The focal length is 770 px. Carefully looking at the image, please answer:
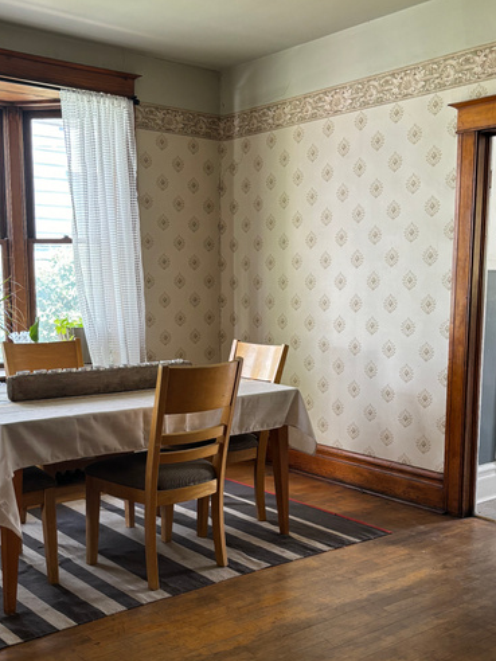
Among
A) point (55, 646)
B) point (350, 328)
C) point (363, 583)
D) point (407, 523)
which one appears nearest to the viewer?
point (55, 646)

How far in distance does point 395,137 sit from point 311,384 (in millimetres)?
1696

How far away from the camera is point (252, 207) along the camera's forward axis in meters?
5.70

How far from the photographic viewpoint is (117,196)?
17.1 ft

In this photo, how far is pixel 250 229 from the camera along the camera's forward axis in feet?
18.8

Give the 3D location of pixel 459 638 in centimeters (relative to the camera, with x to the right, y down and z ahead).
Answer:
(78, 115, 280)

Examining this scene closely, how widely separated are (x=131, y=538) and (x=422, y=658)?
1761mm

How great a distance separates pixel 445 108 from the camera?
4.42 meters

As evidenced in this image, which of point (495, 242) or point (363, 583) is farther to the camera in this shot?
point (495, 242)

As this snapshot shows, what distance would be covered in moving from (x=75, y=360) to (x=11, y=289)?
3.98 feet

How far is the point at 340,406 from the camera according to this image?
5108 millimetres

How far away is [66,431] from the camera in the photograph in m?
3.04

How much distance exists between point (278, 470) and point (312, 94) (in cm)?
261

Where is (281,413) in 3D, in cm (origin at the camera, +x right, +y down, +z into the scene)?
(17, 42, 384)

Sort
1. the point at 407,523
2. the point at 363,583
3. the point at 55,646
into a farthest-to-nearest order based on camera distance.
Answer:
the point at 407,523 → the point at 363,583 → the point at 55,646

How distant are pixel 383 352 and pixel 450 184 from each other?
1.07 m

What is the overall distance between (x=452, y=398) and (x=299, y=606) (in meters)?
1.76

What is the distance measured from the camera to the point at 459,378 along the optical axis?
4.33 m

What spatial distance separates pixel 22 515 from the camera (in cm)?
352

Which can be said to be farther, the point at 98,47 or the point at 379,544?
the point at 98,47

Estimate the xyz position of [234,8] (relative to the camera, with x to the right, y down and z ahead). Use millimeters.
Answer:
(-79, -1820, 4536)

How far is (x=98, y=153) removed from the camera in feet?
16.8

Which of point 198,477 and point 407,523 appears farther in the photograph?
point 407,523
